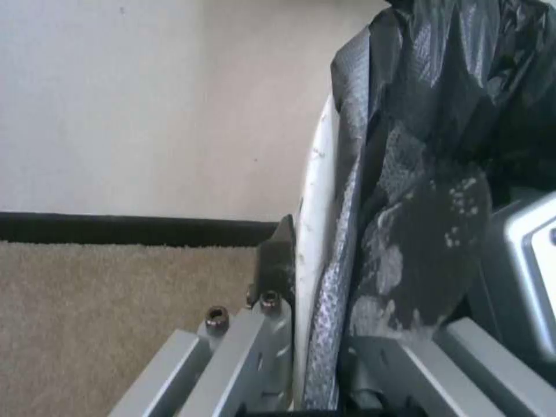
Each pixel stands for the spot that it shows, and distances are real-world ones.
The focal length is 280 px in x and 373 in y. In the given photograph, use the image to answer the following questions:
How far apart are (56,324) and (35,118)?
0.789ft

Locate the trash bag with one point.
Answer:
(428, 162)

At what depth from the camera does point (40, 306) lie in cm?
45.7

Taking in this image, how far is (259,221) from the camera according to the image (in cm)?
59.4

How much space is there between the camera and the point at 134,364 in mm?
442

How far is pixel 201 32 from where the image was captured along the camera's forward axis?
38.5 centimetres

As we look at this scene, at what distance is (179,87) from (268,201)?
0.232 metres

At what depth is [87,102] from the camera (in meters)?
0.409

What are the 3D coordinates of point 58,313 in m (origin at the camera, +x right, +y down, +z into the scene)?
(-0.358, 0.126, 0.457)

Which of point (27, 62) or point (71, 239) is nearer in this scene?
point (27, 62)

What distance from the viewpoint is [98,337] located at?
451 millimetres

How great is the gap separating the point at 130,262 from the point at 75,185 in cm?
13.7

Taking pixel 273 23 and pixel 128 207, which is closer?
pixel 273 23

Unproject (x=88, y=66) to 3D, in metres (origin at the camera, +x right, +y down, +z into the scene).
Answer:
(-0.260, -0.149, 0.384)

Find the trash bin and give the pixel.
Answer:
[312, 220]

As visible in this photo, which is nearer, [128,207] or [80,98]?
[80,98]

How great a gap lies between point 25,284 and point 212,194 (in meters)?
0.329

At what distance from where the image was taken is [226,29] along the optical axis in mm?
389

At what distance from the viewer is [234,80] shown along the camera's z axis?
0.429 meters
